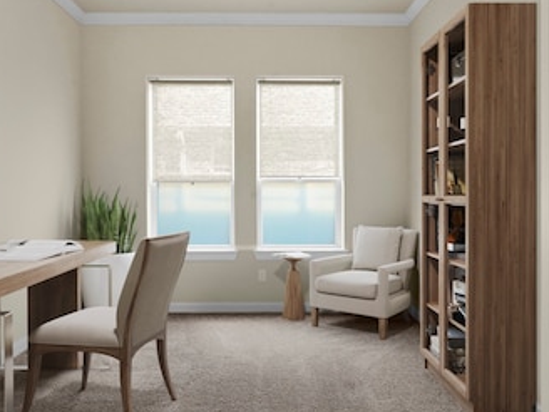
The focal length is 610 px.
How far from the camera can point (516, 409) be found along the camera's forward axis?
2982 millimetres

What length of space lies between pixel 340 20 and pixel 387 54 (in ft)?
1.74

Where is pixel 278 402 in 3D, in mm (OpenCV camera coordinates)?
(22, 1029, 3214)

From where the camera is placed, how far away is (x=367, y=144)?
18.4 feet

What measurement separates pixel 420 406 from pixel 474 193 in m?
1.13

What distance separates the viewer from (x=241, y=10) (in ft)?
17.7

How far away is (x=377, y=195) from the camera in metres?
5.63

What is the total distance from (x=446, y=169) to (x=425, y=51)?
34.2 inches

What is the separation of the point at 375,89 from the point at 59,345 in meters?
3.80

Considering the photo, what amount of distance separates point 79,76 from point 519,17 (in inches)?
152

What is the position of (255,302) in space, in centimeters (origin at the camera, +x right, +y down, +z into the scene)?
(-18, 88, 562)

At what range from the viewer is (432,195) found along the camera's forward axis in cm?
386

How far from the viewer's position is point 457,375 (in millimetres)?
3297

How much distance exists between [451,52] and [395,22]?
1990mm

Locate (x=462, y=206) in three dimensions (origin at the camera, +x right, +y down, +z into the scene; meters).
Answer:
(1.04, 0.00, 3.35)

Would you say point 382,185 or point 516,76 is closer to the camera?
point 516,76

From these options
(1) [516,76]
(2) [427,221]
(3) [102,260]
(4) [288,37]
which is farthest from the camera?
(4) [288,37]

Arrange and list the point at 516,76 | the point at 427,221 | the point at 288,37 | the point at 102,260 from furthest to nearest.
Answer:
the point at 288,37 > the point at 102,260 > the point at 427,221 > the point at 516,76

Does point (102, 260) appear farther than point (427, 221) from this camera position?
Yes

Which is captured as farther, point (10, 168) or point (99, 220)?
point (99, 220)

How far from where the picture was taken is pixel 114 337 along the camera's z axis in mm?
2761

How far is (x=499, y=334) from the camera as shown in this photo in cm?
299

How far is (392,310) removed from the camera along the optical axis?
15.3 ft
